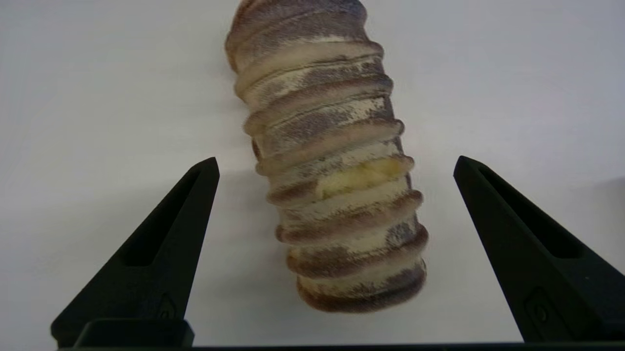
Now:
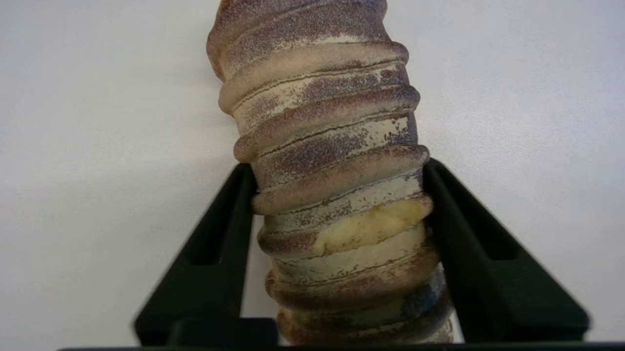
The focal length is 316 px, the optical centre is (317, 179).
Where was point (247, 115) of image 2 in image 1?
[259, 96]
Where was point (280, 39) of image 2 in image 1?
[284, 38]
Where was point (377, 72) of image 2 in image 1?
[358, 64]
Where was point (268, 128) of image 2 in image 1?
[277, 105]
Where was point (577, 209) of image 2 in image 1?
[528, 180]
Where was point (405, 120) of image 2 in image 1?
[381, 99]
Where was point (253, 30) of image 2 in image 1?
[263, 32]
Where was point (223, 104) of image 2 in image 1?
[239, 88]
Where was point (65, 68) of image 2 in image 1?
[104, 65]
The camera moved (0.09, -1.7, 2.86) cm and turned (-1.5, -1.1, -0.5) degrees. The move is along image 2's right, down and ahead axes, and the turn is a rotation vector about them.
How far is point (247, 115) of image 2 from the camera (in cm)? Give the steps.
Same point in image 1: (259, 96)
Lens distortion: small
With the camera's turn undone = (259, 96) rotated by (1.5, 1.1, 0.5) degrees = (266, 87)
Disparity in y = 87 − 115 = -28 px
Pixels from centre = 87 − 179 = -92 px
Depth = (focal length × move down − pixels from centre × move ahead) ÷ disparity = (316 × (-1.7) − (-92) × 2.86) ÷ (-28) = (-537.2 − (-263.12)) ÷ (-28) = -274.08 ÷ (-28) = 9.8 cm
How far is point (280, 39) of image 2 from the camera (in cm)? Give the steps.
Same point in image 1: (284, 38)
Lens distortion: small
With the camera's turn undone = (284, 38) rotated by (1.5, 1.1, 0.5) degrees = (291, 28)
Disparity in x = 291 − 280 = 11 px
Pixels from centre = 291 − 317 = -26 px
Depth = (focal length × move right − pixels from centre × move ahead) ÷ disparity = (316 × 0.09 − (-26) × 2.86) ÷ 11 = (28.44 − (-74.36)) ÷ 11 = 102.8 ÷ 11 = 9.3 cm
